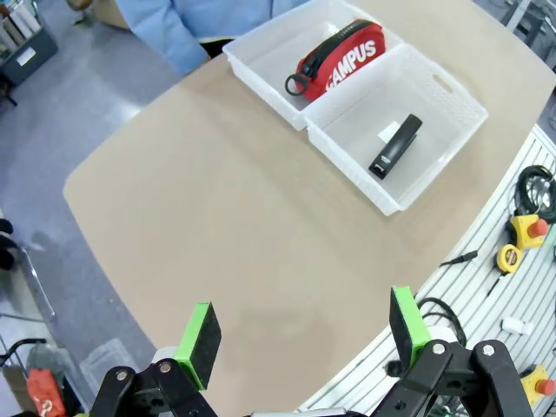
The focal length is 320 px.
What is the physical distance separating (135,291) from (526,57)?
1.12 m

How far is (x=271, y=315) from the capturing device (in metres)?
0.46

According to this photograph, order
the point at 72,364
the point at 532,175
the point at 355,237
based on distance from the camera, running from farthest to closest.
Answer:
the point at 72,364 > the point at 532,175 > the point at 355,237

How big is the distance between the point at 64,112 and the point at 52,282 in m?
1.13

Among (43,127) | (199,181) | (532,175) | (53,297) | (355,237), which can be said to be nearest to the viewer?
(355,237)

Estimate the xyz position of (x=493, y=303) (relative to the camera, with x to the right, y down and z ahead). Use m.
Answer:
(0.482, 0.203, 0.576)

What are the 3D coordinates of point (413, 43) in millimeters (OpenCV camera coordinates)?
(316, -397, 618)

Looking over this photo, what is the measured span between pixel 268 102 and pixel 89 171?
377mm

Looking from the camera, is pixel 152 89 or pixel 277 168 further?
pixel 152 89

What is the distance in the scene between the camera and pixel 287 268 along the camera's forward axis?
0.48 m

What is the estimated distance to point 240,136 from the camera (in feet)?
1.81

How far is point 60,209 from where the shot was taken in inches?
58.53

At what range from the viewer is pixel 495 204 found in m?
0.64

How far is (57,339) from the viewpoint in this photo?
4.168ft

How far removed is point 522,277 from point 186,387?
2.619ft

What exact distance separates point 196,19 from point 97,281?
1.28 m

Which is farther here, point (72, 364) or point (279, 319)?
point (72, 364)

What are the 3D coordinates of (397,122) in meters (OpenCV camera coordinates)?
(0.224, -0.173, 0.552)

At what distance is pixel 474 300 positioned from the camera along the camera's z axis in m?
0.58

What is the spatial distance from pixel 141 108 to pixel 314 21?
55.07 inches

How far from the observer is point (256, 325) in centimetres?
45.9

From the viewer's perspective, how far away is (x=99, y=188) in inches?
20.97

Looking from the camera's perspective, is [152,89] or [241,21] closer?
[241,21]
